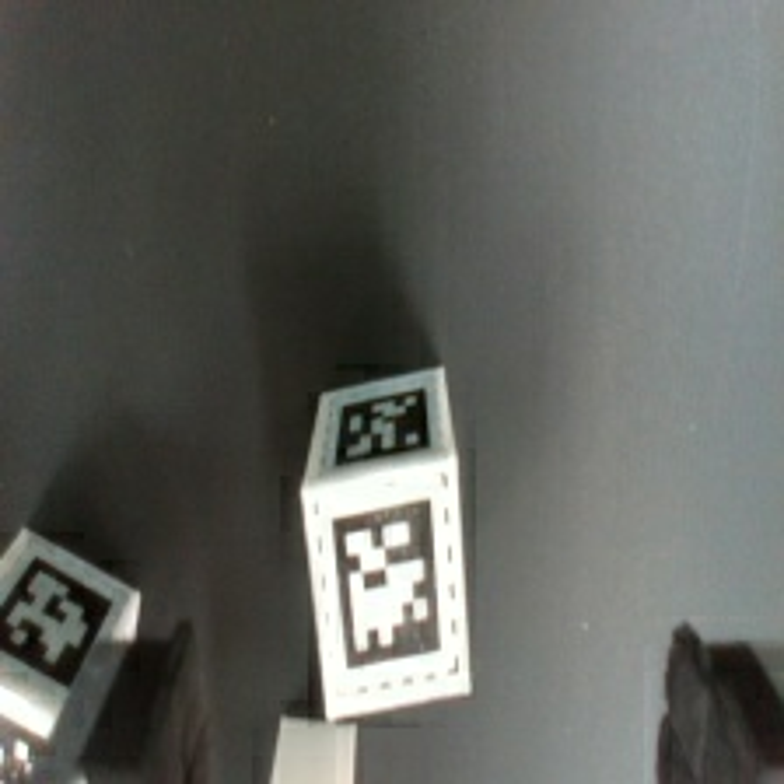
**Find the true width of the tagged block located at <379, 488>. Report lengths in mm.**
The real width of the tagged block located at <379, 488> is roughly 30 mm.

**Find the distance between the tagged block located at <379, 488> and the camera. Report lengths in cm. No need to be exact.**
The range from the camera to the tagged block located at <379, 488> is 11 cm.

